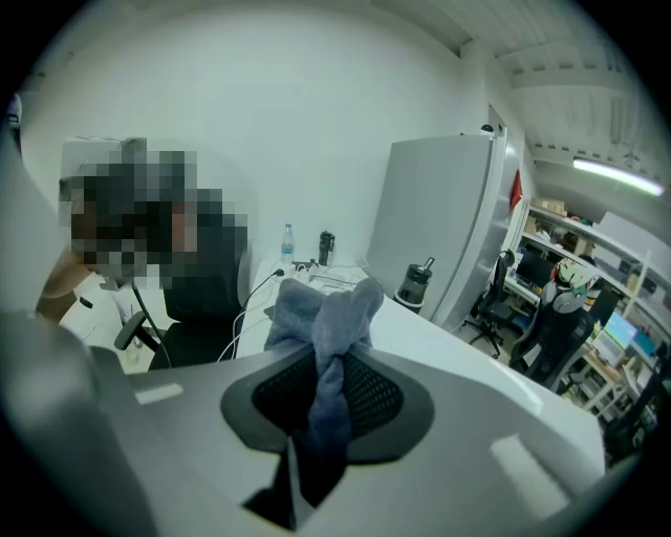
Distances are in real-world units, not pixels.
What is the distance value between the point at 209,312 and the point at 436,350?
103.9 centimetres

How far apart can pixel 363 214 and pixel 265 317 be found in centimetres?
76.0

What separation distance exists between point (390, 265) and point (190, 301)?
110.6 centimetres

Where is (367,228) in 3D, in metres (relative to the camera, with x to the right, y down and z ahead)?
(0.204, -0.242, 0.962)

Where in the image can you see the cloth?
(320, 315)

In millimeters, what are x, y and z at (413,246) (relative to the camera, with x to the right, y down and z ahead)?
(343, -86, 644)

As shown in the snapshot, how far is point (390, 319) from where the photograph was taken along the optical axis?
0.665 feet

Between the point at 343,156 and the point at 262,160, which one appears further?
the point at 343,156

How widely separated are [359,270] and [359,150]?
0.694m

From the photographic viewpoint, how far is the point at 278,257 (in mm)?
905

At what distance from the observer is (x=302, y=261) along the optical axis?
953 mm

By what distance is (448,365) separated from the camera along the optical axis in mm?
135

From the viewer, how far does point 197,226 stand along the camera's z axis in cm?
61.2

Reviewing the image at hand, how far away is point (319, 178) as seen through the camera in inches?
30.32

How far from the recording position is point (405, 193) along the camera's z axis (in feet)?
2.145

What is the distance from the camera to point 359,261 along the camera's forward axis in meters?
1.054

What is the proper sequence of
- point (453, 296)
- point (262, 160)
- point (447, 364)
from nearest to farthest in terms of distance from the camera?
point (447, 364), point (453, 296), point (262, 160)

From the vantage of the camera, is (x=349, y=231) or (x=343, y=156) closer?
(x=343, y=156)
